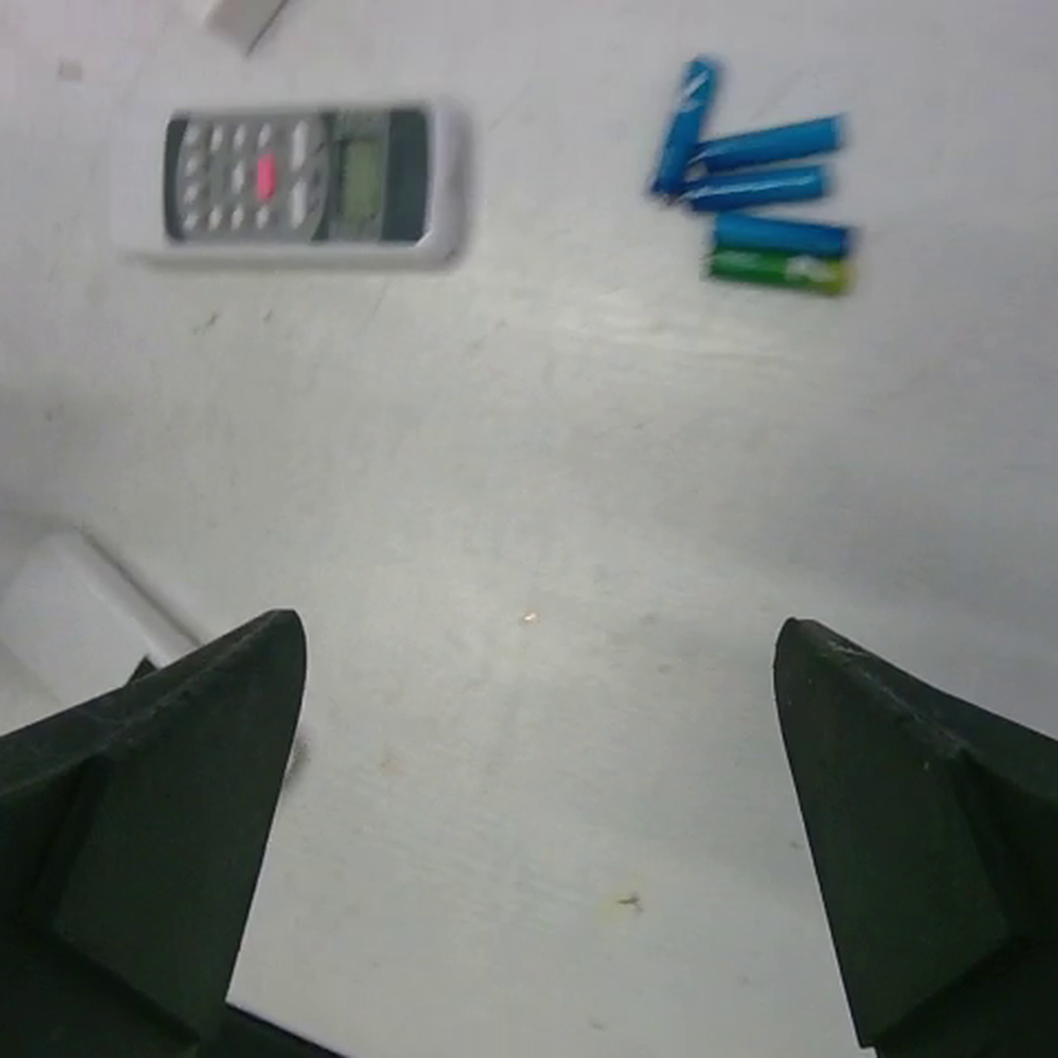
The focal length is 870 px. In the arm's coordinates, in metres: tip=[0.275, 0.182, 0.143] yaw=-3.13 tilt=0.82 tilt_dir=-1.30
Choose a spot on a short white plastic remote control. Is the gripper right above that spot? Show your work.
Short white plastic remote control: at (353, 186)
Spot straight below the gripper: (656, 548)
Gap right in the picture: about -0.098 m
Gap up in the picture: about 0.118 m
Picture right, in the arm's axes = (cos(yaw), sin(yaw)) = (cos(-3.13), sin(-3.13)) = (-1.000, -0.012)
Picture up, in the arm's axes = (-sin(yaw), cos(yaw)) = (0.012, -1.000)
Move = gap right * picture right + gap up * picture up = -0.098 * (-1.000, -0.012) + 0.118 * (0.012, -1.000) = (0.099, -0.117) m
Goal = tip + move = (0.275, 0.182) + (0.099, -0.117) = (0.374, 0.065) m
Distance to move = sqrt(0.099^2 + (-0.117)^2) = 0.153 m
Lined up (within 0.02 m)? 0.153 >= 0.02, so no
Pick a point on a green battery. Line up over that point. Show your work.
Green battery: at (746, 265)
Spot straight below the gripper: (656, 548)
Gap right in the picture: about 0.027 m
Gap up in the picture: about 0.089 m
Picture right, in the arm's axes = (cos(yaw), sin(yaw)) = (cos(-3.13), sin(-3.13)) = (-1.000, -0.012)
Picture up, in the arm's axes = (-sin(yaw), cos(yaw)) = (0.012, -1.000)
Move = gap right * picture right + gap up * picture up = 0.027 * (-1.000, -0.012) + 0.089 * (0.012, -1.000) = (-0.026, -0.089) m
Goal = tip + move = (0.275, 0.182) + (-0.026, -0.089) = (0.249, 0.093) m
Distance to move = sqrt((-0.026)^2 + (-0.089)^2) = 0.093 m
Already lined up (within 0.02 m)? 0.093 >= 0.02, so no
